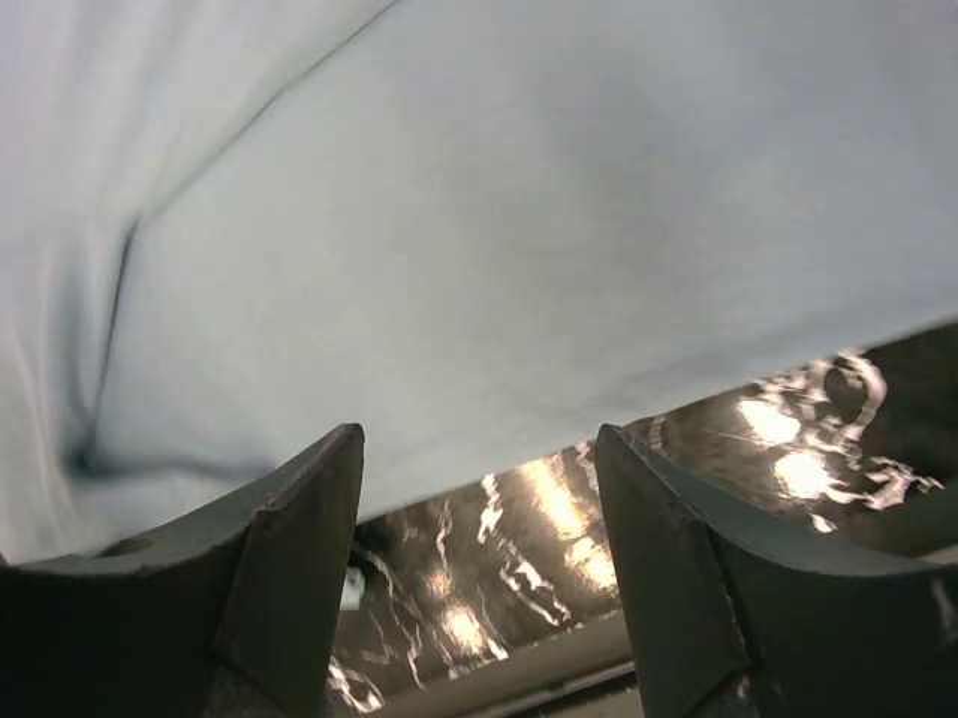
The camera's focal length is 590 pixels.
what's the forward distance to the cloth located at (481, 231) from the fingertips along the gripper's pointing direction
(in centimetres)
Looks like 15.3cm.
